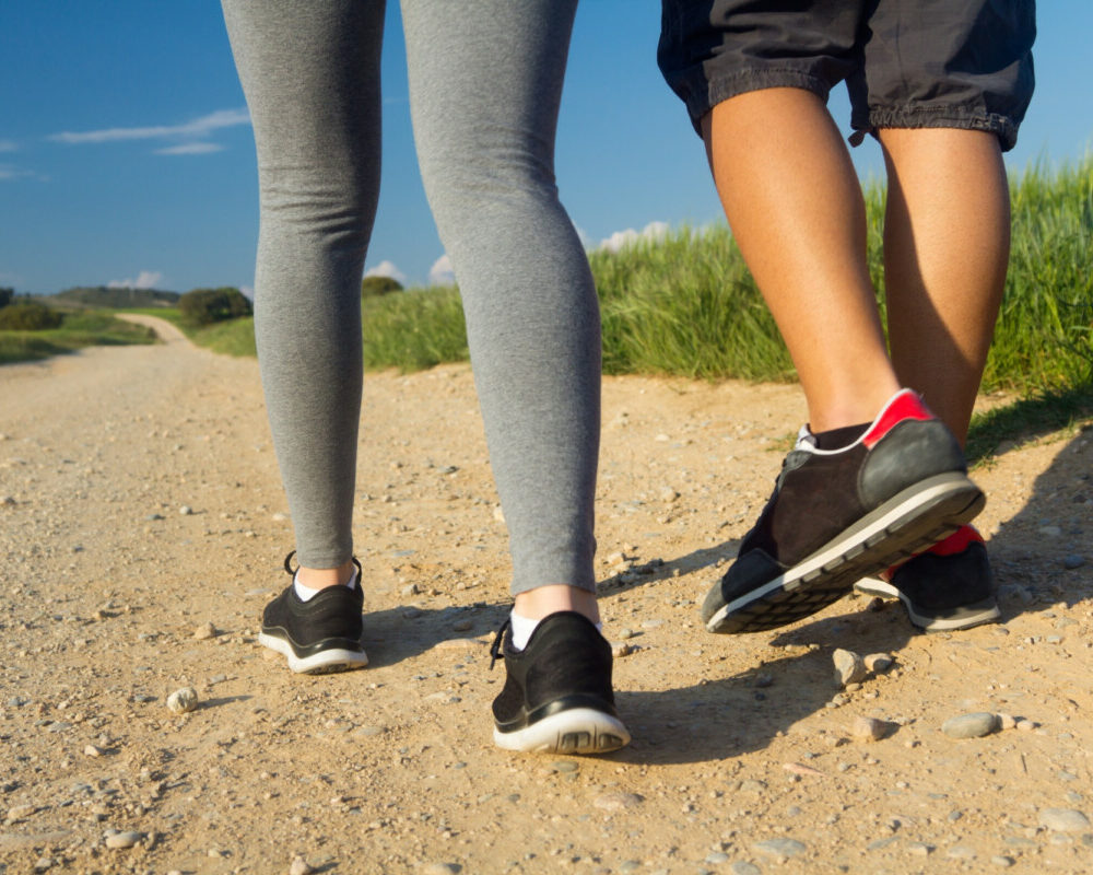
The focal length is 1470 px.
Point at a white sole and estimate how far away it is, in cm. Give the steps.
Location: (864, 539)
Endpoints: (706, 625), (975, 489)
Size in pixels = √((975 - 706)² + (625 - 489)²) = 301 px
True size ≈ 25.2 cm
Depth = focal length × true size / size in pixels = 1470 × 25.2 / 301 = 123.1 cm
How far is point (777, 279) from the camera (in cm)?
136.5
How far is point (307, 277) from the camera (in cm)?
135.3
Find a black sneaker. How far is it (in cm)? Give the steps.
Location: (846, 518)
Endpoints: (706, 623), (953, 438)
Size in pixels = √((953 - 706)² + (623 - 438)²) = 309 px
True size ≈ 26.4 cm
Depth = focal length × true size / size in pixels = 1470 × 26.4 / 309 = 125.6 cm
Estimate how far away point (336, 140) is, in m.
1.31
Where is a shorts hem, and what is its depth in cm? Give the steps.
Location: (938, 121)
Endpoints: (850, 119), (1017, 126)
Size in pixels = √((1017 - 850)² + (126 - 119)²) = 167 px
True size ≈ 15.9 cm
Depth = focal length × true size / size in pixels = 1470 × 15.9 / 167 = 140.0 cm
